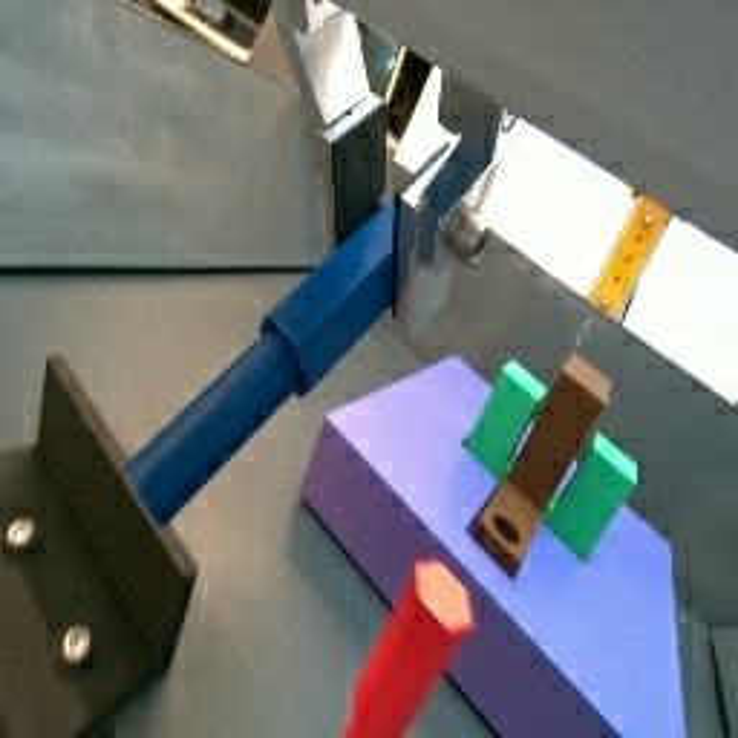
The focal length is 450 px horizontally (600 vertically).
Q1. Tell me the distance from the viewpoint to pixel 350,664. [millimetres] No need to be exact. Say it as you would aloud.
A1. Two hundred forty millimetres.

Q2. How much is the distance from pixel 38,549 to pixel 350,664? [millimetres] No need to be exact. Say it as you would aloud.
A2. One hundred fifty-six millimetres.

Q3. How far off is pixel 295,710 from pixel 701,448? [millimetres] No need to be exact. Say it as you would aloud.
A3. Four hundred forty-three millimetres.

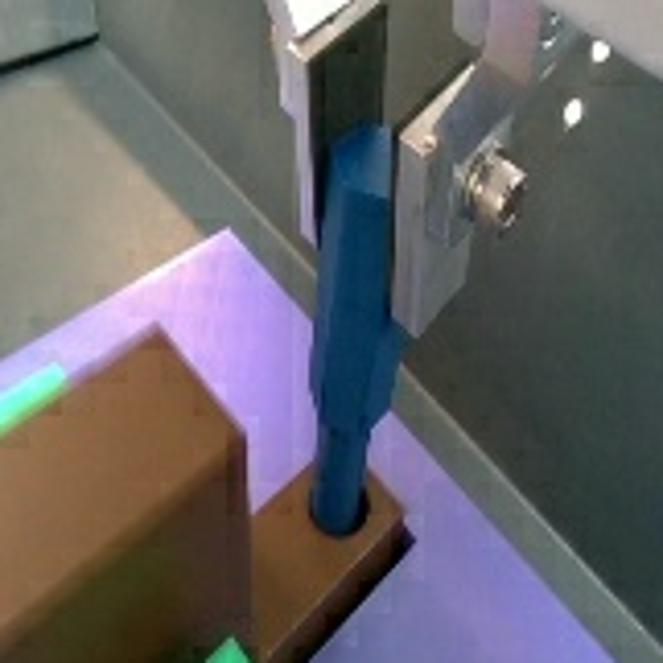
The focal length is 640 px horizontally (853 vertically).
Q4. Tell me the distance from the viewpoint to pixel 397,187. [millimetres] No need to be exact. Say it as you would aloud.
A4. One hundred twenty-six millimetres.

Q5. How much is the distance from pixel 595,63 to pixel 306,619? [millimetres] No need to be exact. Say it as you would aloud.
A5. One hundred eighty-one millimetres.

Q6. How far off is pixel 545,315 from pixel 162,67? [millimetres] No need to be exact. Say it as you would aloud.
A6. Two hundred seventy-three millimetres.

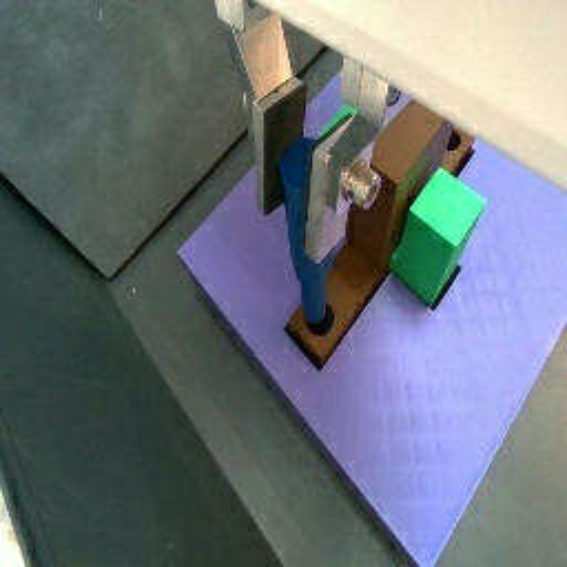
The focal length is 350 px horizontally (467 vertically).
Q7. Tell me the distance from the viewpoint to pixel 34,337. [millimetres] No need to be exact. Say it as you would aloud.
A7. Two hundred six millimetres.

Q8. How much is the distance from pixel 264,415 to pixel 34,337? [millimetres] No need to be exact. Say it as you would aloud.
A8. One hundred sixty-one millimetres.

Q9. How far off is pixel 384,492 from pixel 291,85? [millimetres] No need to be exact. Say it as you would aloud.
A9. One hundred seventy millimetres.

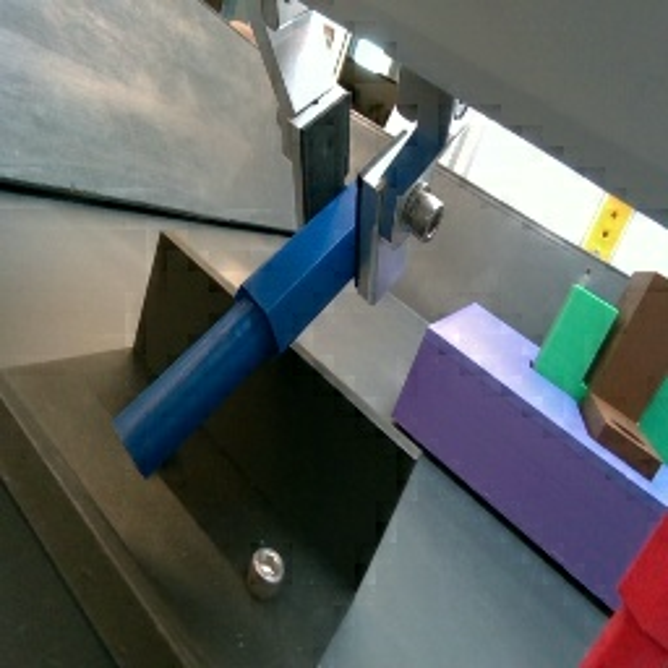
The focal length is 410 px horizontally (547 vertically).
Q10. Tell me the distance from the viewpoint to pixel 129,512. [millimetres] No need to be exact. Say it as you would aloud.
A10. One hundred sixteen millimetres.

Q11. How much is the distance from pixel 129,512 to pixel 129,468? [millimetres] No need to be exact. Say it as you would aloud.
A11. Fourteen millimetres.

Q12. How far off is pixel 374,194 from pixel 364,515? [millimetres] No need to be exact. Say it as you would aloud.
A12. Seventy-five millimetres.

